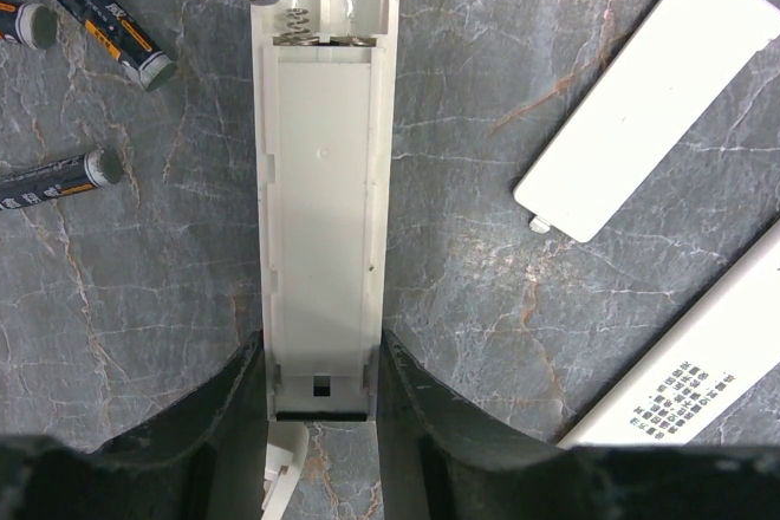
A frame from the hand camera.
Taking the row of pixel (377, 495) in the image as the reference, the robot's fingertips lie above it.
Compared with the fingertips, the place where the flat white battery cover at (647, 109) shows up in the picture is higher.
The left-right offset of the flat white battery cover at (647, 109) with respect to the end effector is 75 mm to the right.
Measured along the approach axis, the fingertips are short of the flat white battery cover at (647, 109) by 22 mm.
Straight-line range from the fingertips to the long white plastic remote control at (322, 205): 51 mm.
